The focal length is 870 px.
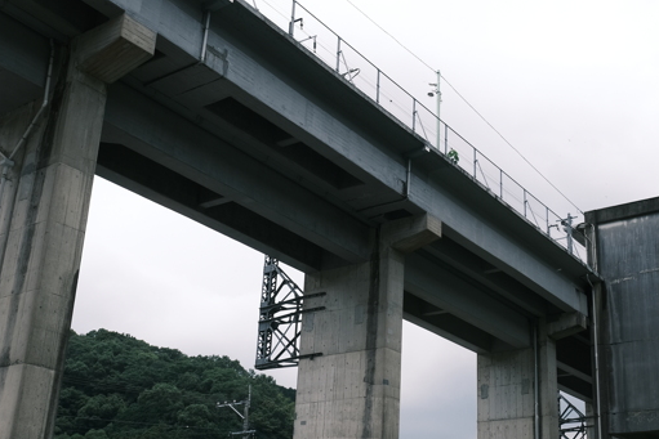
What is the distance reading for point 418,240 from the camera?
1238 inches

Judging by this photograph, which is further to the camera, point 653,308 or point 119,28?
point 653,308

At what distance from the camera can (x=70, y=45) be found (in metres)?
22.6

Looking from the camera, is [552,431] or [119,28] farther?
[552,431]

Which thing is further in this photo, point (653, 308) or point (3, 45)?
point (653, 308)

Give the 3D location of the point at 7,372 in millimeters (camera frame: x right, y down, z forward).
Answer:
(-6707, 3245, 19322)

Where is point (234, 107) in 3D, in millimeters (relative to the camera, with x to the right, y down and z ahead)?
(-2716, -3258, 26177)

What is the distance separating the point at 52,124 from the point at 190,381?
196 ft

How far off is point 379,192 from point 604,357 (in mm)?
17253

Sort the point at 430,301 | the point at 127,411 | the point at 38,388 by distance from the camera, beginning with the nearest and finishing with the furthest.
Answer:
1. the point at 38,388
2. the point at 430,301
3. the point at 127,411

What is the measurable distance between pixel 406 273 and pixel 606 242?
43.8 feet

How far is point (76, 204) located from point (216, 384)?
194 ft

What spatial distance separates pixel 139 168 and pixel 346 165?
21.0 feet

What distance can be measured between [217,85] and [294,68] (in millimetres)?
2658

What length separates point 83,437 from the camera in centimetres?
7146

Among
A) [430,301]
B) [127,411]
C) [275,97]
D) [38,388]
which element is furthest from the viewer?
[127,411]

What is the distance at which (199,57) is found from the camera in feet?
76.2

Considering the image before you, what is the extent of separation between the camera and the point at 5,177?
2189 centimetres

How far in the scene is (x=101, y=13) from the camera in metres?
22.3

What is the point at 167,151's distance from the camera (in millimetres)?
25611

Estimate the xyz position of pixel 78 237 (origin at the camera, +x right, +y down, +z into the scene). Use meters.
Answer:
(-5.63, 0.43, 20.73)

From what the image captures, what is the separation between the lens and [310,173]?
28.8 metres

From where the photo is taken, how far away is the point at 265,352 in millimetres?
34511
